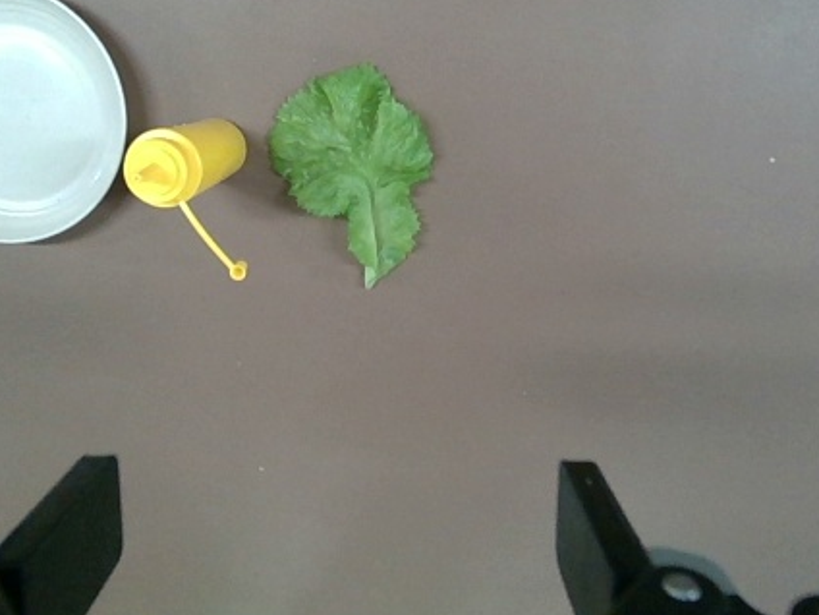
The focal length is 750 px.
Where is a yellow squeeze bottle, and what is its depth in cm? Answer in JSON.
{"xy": [172, 163], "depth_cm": 43.4}
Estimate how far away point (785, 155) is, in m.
0.578
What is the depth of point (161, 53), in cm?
57.4
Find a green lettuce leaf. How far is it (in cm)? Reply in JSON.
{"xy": [348, 149], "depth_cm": 56.9}
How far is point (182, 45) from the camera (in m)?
0.573
